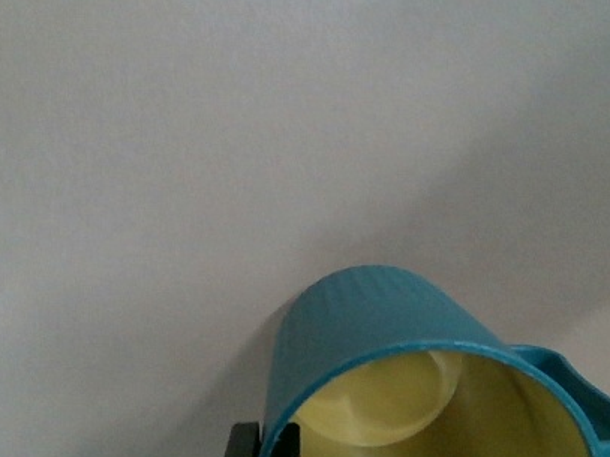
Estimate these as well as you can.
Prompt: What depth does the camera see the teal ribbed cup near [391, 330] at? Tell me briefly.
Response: That's 14.7cm.

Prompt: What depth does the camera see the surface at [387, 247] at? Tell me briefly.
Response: That's 25.8cm.

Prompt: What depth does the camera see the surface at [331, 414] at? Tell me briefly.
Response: That's 22.7cm.

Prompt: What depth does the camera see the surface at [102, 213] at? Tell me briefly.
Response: That's 24.9cm.

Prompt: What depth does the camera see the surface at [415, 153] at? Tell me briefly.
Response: That's 25.2cm.

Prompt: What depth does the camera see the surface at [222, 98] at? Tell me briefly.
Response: That's 24.3cm.

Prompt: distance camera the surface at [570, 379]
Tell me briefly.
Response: About 19.8cm from the camera.

